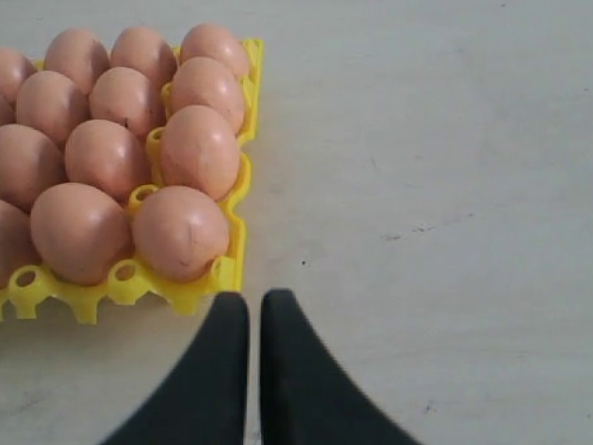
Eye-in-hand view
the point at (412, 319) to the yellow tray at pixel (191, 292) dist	4.1 inches
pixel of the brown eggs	(182, 232)
